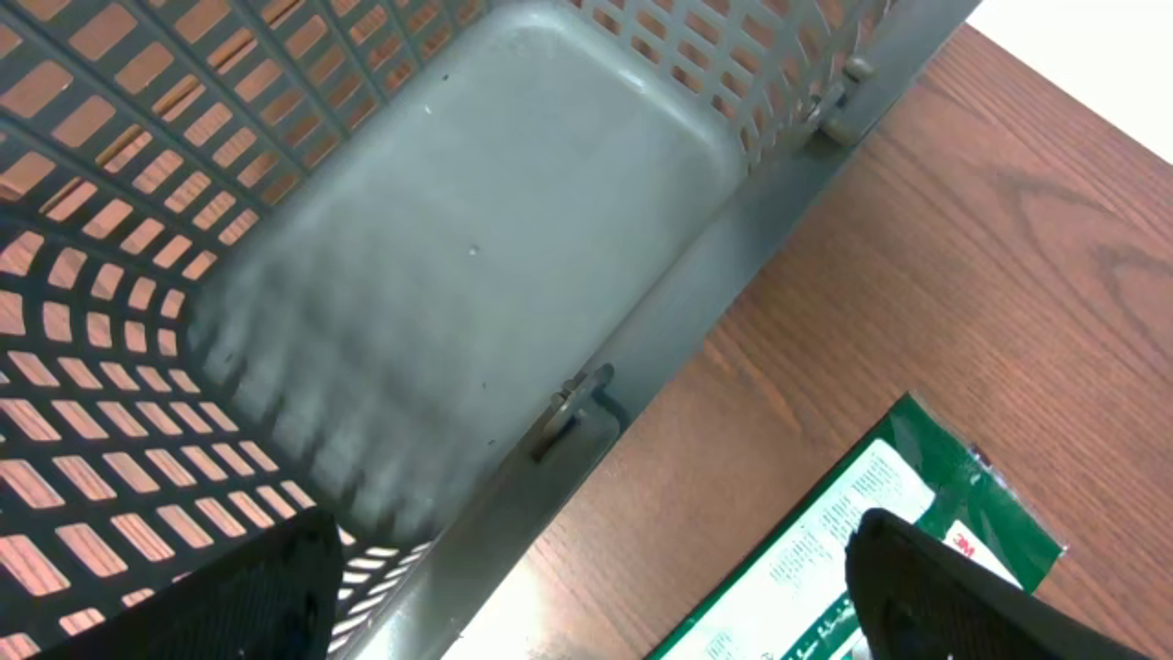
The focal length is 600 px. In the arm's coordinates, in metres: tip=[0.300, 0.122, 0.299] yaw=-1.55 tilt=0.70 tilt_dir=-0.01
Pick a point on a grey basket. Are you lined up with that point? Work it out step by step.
Grey basket: at (479, 275)
Where the gripper would land if it went straight down: (575, 492)
Gap right in the picture ~ -0.068 m
Gap up in the picture ~ 0.144 m
Picture right, in the arm's axes = (cos(yaw), sin(yaw)) = (cos(-1.55), sin(-1.55)) = (0.021, -1.000)
Picture up, in the arm's axes = (-sin(yaw), cos(yaw)) = (1.000, 0.021)
Move = gap right * picture right + gap up * picture up = -0.068 * (0.021, -1.000) + 0.144 * (1.000, 0.021) = (0.143, 0.071) m
New position = tip + move = (0.300, 0.122) + (0.143, 0.071) = (0.443, 0.193) m
Distance to move = sqrt(0.143**2 + 0.071**2) = 0.160 m
Lined up (within 0.02 m)? 0.160 >= 0.02, so no
